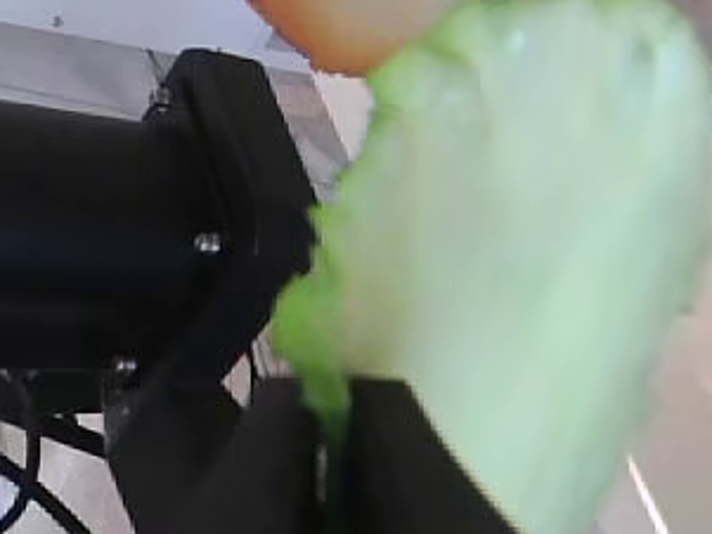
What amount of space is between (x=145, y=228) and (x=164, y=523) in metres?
0.118

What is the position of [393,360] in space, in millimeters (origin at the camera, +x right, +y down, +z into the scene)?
(4, 11, 134)

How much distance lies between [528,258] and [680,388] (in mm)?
114

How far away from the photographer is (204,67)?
0.431 meters

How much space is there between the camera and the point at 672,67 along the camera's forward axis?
0.156 meters

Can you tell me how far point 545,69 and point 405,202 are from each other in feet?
0.091

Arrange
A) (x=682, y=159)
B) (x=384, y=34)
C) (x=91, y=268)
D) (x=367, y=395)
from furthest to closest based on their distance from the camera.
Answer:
1. (x=91, y=268)
2. (x=384, y=34)
3. (x=682, y=159)
4. (x=367, y=395)

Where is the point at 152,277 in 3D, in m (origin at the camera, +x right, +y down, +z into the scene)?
(-0.071, 0.004, 0.402)

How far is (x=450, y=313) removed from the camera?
13.9 centimetres

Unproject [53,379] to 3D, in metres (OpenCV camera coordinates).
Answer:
(-0.122, 0.045, 0.465)

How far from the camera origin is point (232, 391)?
1.488ft

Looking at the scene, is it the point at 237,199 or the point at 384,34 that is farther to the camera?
the point at 237,199

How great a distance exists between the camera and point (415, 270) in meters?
0.135

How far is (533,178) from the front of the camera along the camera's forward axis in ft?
0.475

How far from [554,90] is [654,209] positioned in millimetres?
22

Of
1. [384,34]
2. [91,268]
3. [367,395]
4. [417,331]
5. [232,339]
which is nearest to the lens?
[367,395]

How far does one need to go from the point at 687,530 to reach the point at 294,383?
0.134 meters

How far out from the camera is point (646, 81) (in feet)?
0.506

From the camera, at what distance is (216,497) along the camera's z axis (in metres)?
0.092

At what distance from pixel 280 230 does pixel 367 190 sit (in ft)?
0.872

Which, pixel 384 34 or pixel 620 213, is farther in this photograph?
pixel 384 34

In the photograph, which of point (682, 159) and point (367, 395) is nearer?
point (367, 395)

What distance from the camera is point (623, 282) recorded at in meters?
0.154
